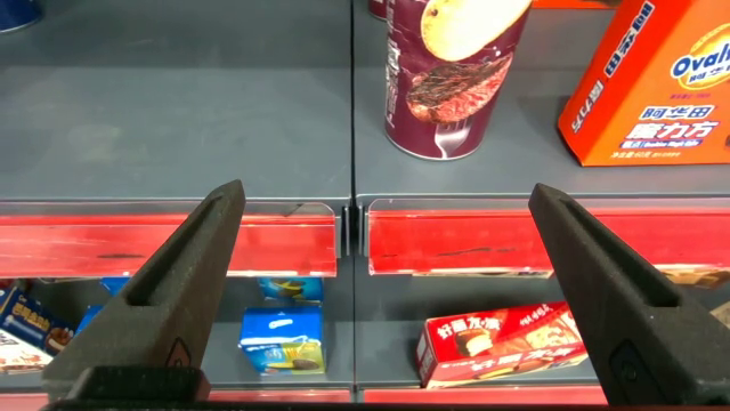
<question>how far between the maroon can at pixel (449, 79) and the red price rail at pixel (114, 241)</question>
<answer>210 mm</answer>
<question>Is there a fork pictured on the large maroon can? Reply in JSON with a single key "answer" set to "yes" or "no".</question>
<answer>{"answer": "yes"}</answer>
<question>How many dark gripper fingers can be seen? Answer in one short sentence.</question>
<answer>Two dark gripper fingers can be seen.</answer>
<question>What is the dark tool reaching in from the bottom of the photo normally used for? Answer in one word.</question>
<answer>Gripping</answer>
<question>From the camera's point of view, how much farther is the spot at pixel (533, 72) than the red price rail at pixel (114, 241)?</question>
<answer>78 mm</answer>
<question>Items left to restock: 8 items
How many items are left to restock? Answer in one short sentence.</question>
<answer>There are 8 items left to restock.</answer>
